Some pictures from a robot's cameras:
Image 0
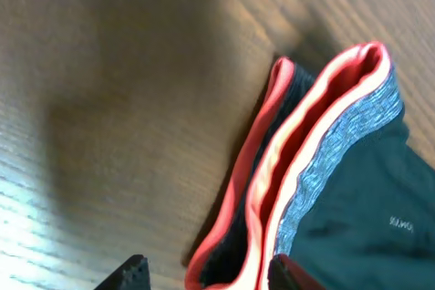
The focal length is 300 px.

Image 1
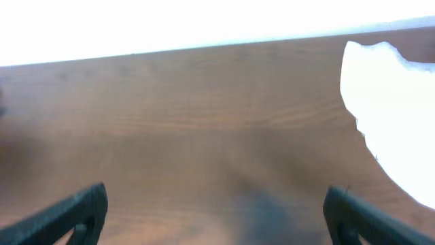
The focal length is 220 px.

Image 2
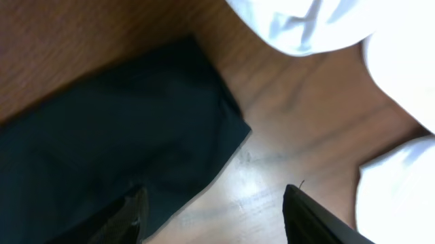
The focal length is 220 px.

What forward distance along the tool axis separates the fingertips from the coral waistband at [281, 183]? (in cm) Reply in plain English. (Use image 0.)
Only counting the approach direction, the coral waistband at [281, 183] is forward of the fingertip plane by 6 cm.
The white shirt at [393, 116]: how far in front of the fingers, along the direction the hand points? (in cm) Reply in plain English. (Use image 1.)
The remaining forward travel before the fingers are even with the white shirt at [393, 116] is 26 cm.
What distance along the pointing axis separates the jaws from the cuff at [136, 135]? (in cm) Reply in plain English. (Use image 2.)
Projected onto the approach axis, the distance from the fingertips to the cuff at [136, 135] comes to 7 cm.
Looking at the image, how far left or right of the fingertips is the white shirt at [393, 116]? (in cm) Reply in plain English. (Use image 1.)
The TCP must translate sideways to align with the white shirt at [393, 116], by 29 cm to the right.
